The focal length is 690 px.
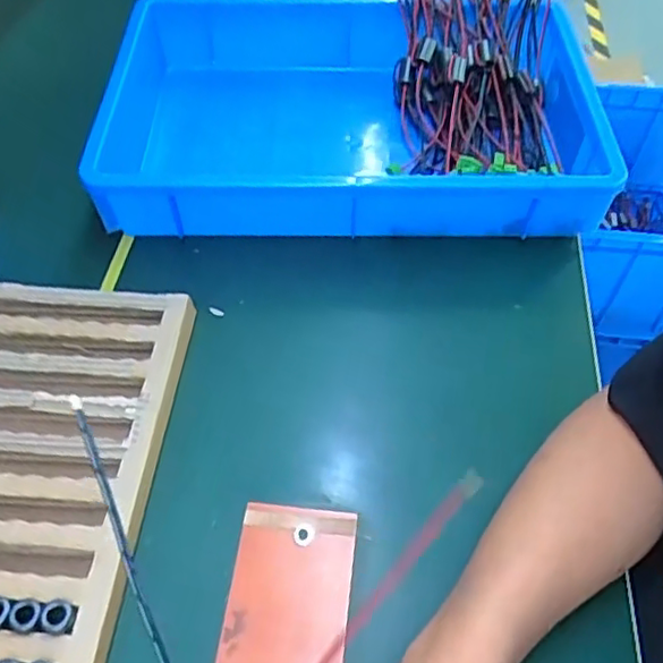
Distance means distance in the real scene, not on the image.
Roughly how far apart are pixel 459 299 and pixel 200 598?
295 millimetres

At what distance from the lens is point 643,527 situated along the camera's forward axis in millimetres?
394

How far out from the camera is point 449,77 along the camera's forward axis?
641 mm

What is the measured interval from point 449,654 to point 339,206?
0.337m

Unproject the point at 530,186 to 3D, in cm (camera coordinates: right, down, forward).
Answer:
(15.4, -11.2, 52.6)

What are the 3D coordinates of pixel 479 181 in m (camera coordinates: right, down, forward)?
(0.114, -0.115, 0.523)

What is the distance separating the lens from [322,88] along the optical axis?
0.729 meters

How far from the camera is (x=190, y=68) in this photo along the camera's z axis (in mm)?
696

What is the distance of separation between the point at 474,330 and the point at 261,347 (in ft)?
0.555

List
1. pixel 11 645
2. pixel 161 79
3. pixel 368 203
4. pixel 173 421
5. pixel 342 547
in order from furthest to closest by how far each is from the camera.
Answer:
pixel 161 79 > pixel 368 203 > pixel 173 421 > pixel 342 547 > pixel 11 645

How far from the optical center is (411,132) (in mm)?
648

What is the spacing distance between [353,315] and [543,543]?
0.240m

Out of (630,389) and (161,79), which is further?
(161,79)

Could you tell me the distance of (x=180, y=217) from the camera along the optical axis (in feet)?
1.840

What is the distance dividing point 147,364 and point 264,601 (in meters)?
0.184

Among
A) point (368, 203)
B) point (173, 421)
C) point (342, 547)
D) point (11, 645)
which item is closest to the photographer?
point (11, 645)

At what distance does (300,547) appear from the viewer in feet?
1.399

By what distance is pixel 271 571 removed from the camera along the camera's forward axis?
0.418m

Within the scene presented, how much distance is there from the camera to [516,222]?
1.859ft

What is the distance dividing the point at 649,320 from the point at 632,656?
810 mm

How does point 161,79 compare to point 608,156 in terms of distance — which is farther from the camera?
point 161,79

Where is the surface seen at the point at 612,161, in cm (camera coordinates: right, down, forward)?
(22.4, -13.5, 54.2)

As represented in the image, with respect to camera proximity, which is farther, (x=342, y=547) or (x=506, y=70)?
(x=506, y=70)
